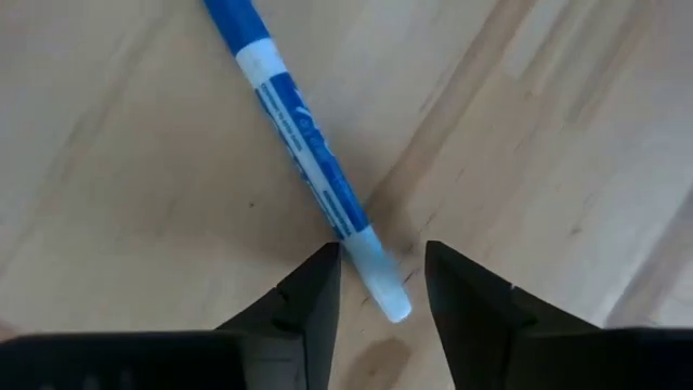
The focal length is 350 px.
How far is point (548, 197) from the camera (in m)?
0.11
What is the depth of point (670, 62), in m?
0.11
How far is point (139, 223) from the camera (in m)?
0.10
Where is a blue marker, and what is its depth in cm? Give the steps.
Location: (305, 150)
Opposite edges: (295, 164), (328, 145)
Span in pixels = sqrt((328 - 295)^2 + (164 - 145)^2) = 38 px
Physical span: about 1.0 cm
Distance from the camera = focal length * physical span / span in pixels = 350 * 1.0 / 38 = 9.2 cm
